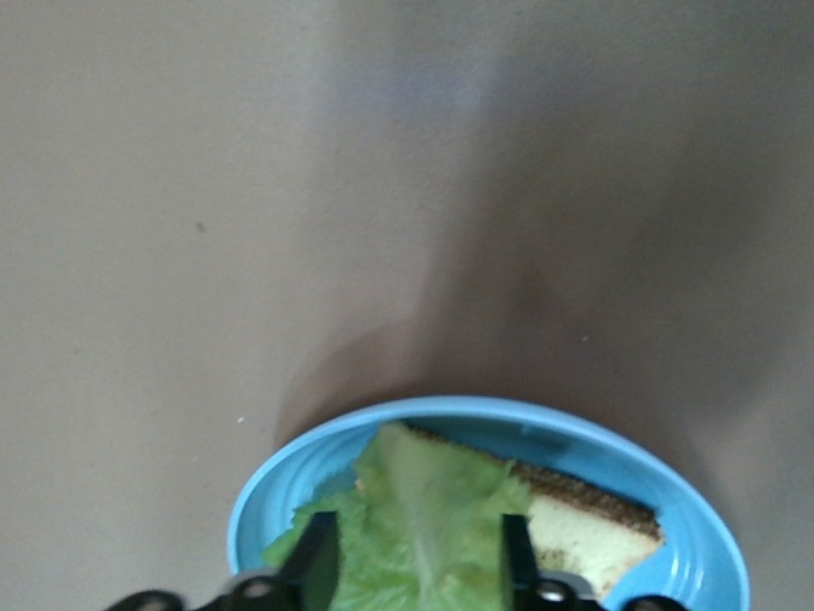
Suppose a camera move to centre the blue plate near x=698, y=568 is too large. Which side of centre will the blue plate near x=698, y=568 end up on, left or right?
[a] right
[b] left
[b]
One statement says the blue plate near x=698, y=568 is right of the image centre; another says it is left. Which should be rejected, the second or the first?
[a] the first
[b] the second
[b]
